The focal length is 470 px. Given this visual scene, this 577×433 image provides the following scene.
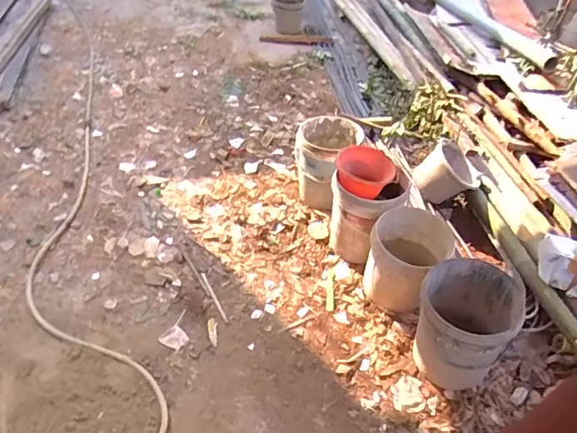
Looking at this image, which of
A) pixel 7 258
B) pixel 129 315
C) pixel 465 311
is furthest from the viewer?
pixel 7 258

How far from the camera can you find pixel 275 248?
2030 mm

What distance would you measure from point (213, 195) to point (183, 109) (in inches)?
30.98

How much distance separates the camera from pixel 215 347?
5.507ft

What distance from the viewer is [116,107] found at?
9.021 ft

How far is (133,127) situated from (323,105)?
1112 mm

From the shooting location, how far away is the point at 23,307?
176.7 cm

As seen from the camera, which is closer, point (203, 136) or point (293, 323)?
point (293, 323)

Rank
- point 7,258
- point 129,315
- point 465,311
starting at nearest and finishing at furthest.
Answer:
point 465,311 < point 129,315 < point 7,258

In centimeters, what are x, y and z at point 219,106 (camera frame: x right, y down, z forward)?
(-40.9, -65.6, 278.3)

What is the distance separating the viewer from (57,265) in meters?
1.93

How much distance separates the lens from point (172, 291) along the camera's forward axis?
1.86 metres

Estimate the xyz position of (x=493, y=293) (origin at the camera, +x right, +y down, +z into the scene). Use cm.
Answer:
(67.4, 25.3, 150.6)

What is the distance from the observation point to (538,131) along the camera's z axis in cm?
249.1

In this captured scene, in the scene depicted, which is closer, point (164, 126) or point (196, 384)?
point (196, 384)

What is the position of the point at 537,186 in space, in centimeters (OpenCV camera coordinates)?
(116.6, -13.9, 213.5)

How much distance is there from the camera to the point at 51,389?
1445 mm

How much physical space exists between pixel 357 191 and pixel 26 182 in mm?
1584

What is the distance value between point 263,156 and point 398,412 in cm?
144.8

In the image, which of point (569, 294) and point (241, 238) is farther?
point (241, 238)

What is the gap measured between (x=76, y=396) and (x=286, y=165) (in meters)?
1.43

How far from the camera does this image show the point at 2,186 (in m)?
2.23

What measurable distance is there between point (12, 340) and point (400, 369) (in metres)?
1.35
